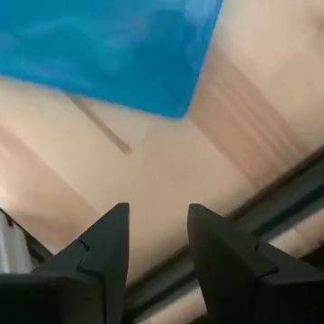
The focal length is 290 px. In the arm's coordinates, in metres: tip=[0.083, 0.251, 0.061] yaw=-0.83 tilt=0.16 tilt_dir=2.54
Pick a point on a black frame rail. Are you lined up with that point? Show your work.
Black frame rail: pixel (275, 207)
Going straight down, the gripper lands at: (168, 145)
Gap right in the picture ≈ 0.064 m
Gap up in the picture ≈ -0.028 m
Picture right, in the arm's axes = (cos(yaw), sin(yaw)) = (cos(-0.83), sin(-0.83)) = (0.675, -0.738)
Picture up, in the arm's axes = (-sin(yaw), cos(yaw)) = (0.738, 0.675)
Move = gap right × picture right + gap up × picture up = 0.064 × (0.675, -0.738) + (-0.028) × (0.738, 0.675) = (0.023, -0.066) m
Target = tip + move = (0.083, 0.251) + (0.023, -0.066) = (0.106, 0.185) m
Length of the move = √(0.023² + (-0.066)²) = 0.070 m
Lined up (within 0.02 m)? 0.070 ≥ 0.02, so no
